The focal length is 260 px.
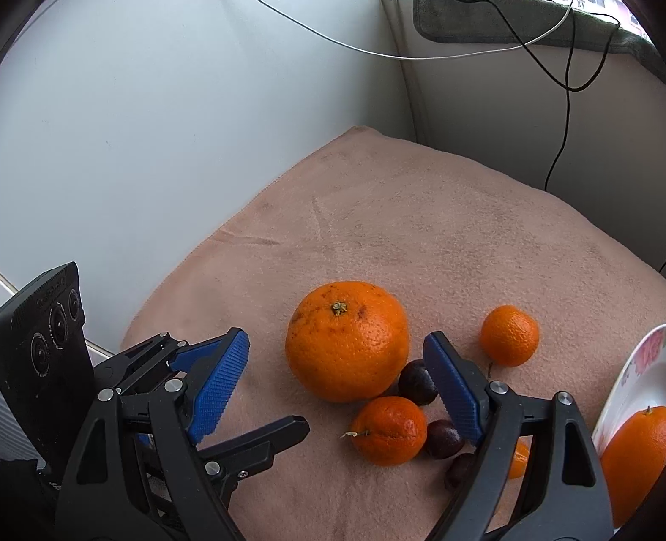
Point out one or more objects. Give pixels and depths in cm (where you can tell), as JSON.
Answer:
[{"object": "large orange", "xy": [347, 339], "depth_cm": 12.5}, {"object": "pink towel", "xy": [417, 234], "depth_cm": 20.4}, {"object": "white wall", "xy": [163, 123], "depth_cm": 18.4}, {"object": "flowered plate", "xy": [637, 376]}]

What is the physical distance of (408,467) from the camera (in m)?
0.115

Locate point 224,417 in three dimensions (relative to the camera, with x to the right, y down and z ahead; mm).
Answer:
(-83, 114, 165)

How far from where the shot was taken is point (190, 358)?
5.84 inches

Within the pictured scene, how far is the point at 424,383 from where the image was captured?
0.129 metres

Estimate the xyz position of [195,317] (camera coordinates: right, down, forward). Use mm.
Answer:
(-137, 48, 232)

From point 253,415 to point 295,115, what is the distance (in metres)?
0.317

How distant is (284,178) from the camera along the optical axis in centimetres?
30.8

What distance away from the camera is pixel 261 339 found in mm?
196

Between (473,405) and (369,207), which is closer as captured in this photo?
(473,405)

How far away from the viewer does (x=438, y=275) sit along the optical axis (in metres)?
0.181

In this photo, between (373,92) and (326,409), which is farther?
(373,92)

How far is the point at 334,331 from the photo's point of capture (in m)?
0.128

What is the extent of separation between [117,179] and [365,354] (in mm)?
269

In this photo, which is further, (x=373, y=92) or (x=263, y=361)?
(x=373, y=92)

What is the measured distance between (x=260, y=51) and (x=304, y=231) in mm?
213

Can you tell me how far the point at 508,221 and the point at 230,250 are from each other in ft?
0.899

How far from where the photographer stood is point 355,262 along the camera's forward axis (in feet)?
0.693
